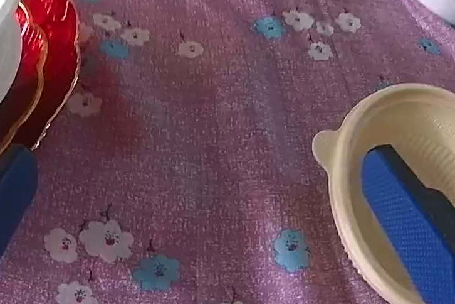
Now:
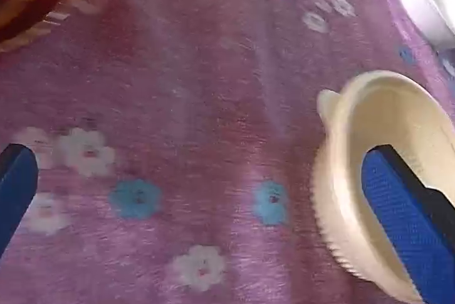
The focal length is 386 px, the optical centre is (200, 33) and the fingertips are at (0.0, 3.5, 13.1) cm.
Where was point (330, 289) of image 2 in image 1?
out of view
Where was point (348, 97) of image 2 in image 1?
[345, 132]
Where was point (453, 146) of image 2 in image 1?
out of view
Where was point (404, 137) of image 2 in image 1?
[436, 140]
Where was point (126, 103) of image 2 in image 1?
[137, 190]
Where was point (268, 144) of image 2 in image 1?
[280, 195]
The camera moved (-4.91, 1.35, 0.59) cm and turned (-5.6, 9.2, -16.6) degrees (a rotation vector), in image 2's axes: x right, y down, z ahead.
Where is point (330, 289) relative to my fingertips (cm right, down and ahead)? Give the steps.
Same point in image 1: out of view, so can't triangulate
Depth ≈ 16.8 cm
Right of the camera ≈ 7.1 cm
Down from the camera ≈ 13.9 cm
From the fingertips = (right, down, depth) - fingertips = (7.1, 13.9, 16.8) - (0.0, 3.5, 13.1) = (7.1, 10.4, 3.7) cm
Between the fingers? no
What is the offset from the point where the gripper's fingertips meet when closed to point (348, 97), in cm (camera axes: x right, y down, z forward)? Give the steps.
Same point in image 1: (345, 132)
Lens distortion: large, but it mostly cancels out here
Corrected for the turn = (345, 132) rotated by (5.6, -9.2, 16.6) degrees = (250, 116)
Shift in x = 250 - 348 = -98 px
Pixels from centre = 250 - 200 = 50 px
Depth = (focal length × move right - pixels from centre × move ahead) / shift = (386 × (-4.91) - 50 × 0.59) / (-98) = (-1895.26 - 29.5) / (-98) = -1924.76 / (-98) = 19.6 cm
Right of the camera ≈ 8.0 cm
Down from the camera ≈ 3.5 cm
From the fingertips = (right, down, depth) - fingertips = (8.0, 3.5, 19.6) - (0.0, 3.5, 13.1) = (8.0, 0.0, 6.5) cm
Between the fingers? no
